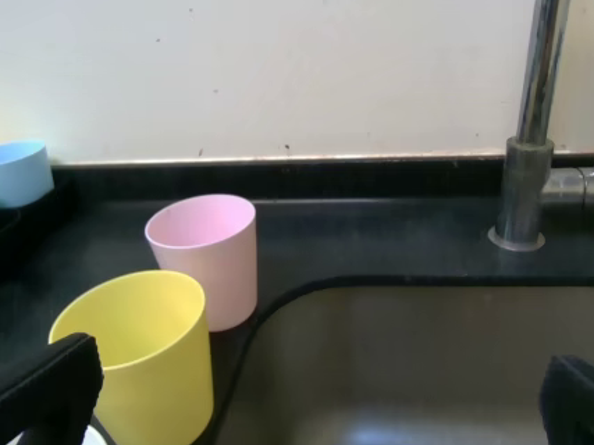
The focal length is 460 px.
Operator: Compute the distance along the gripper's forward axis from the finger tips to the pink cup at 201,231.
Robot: 21.9 centimetres
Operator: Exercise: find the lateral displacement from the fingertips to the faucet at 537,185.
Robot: 17.5 centimetres right
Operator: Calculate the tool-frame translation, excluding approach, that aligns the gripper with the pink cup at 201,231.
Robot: 9.3 centimetres left, then 9.9 centimetres down
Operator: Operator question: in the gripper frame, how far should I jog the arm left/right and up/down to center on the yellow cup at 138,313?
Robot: 11.2 centimetres left, then 10.8 centimetres down
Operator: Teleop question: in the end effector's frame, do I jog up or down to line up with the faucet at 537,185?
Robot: down
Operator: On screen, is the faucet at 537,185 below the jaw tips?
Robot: no
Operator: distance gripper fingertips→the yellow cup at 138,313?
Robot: 20.8 centimetres
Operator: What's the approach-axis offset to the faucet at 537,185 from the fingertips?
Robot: 27.5 centimetres
